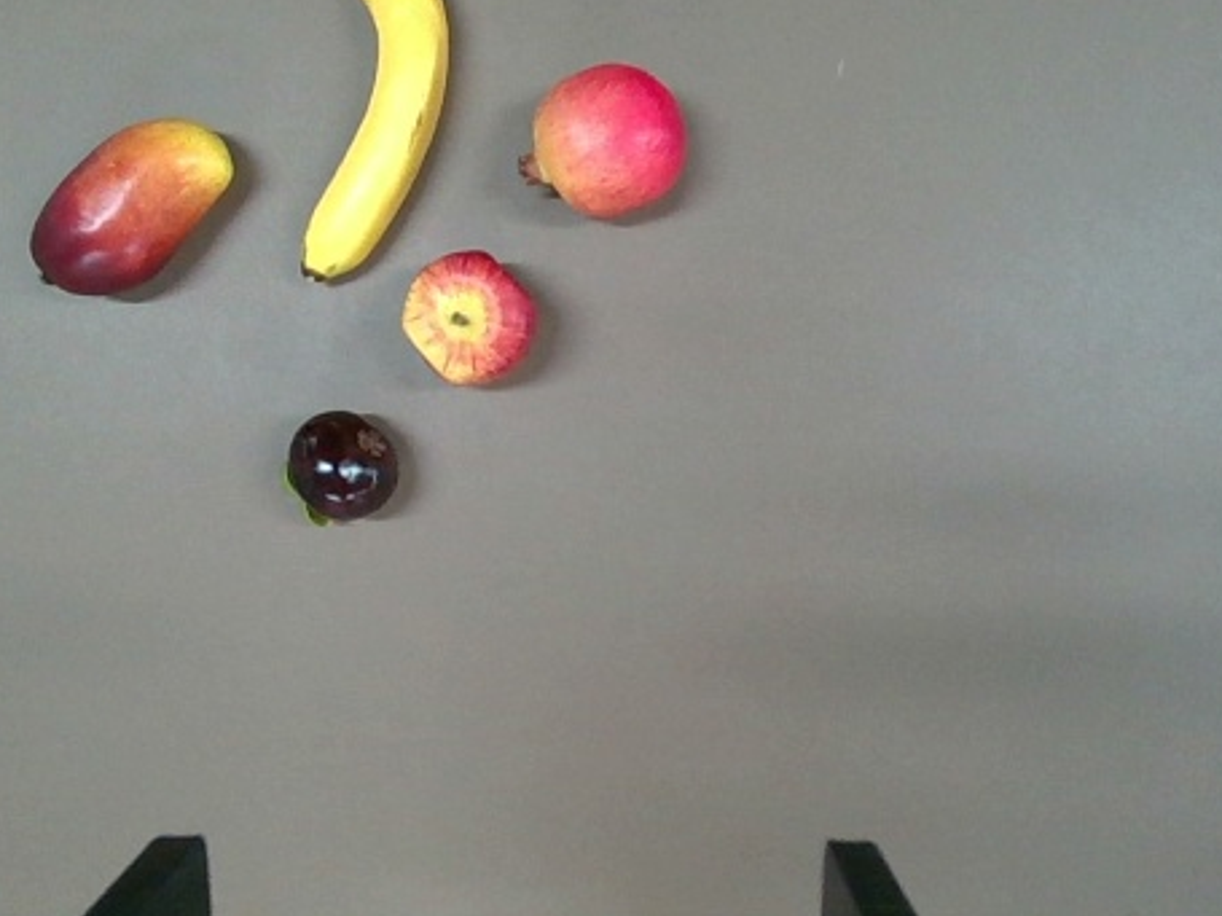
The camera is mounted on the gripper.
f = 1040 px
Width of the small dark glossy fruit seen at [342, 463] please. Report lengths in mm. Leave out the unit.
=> 60
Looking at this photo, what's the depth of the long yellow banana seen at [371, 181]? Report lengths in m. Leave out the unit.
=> 0.555
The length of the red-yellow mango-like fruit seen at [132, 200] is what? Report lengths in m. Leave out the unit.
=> 0.119
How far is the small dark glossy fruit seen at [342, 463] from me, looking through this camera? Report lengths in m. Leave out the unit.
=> 0.558
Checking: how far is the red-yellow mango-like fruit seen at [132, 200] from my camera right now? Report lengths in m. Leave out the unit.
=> 0.547
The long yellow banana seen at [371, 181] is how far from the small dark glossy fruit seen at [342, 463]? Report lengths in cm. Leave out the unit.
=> 15.2
